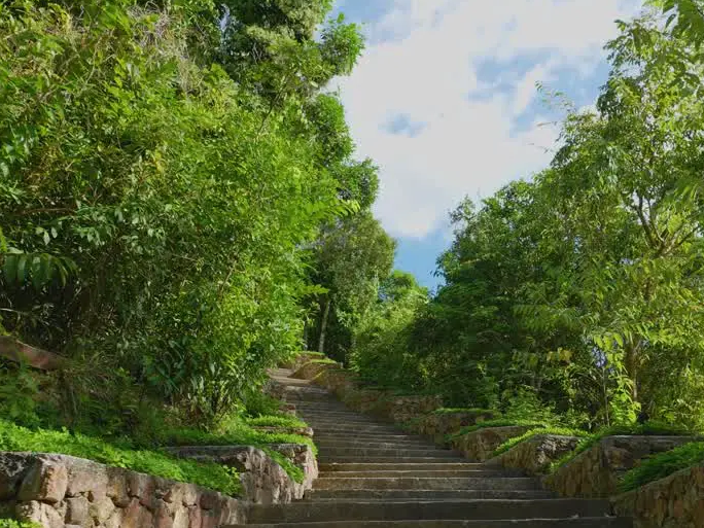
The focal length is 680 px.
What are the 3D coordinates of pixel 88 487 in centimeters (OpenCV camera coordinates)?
(-137, 118, 375)

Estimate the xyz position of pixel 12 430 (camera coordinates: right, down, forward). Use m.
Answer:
(-1.75, 0.87, 3.77)

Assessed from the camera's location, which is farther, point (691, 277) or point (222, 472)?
point (691, 277)

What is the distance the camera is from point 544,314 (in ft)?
27.0

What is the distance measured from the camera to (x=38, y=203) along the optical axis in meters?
4.78

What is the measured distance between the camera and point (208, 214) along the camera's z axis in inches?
200

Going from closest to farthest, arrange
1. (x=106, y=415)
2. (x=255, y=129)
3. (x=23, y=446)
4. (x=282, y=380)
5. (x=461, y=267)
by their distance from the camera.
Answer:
(x=23, y=446)
(x=106, y=415)
(x=255, y=129)
(x=461, y=267)
(x=282, y=380)

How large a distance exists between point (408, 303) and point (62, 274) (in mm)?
16168

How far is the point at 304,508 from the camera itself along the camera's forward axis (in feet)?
17.9

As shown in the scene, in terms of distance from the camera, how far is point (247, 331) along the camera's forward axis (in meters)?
5.65

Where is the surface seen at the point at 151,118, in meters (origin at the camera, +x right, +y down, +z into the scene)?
(-1.37, -1.00, 4.94)

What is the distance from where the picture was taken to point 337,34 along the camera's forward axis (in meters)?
16.2

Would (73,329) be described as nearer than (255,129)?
Yes

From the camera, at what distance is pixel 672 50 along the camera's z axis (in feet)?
14.1

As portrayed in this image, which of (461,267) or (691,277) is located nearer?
(691,277)

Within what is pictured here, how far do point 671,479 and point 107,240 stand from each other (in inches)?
153

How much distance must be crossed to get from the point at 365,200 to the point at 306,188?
13.8 m

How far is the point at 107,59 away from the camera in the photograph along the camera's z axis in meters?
5.15

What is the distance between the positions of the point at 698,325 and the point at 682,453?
144 inches

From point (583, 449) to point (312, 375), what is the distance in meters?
15.1

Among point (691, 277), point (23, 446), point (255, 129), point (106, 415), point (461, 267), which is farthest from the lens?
point (461, 267)

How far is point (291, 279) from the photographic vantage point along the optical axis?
21.4 ft

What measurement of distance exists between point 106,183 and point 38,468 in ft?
6.90
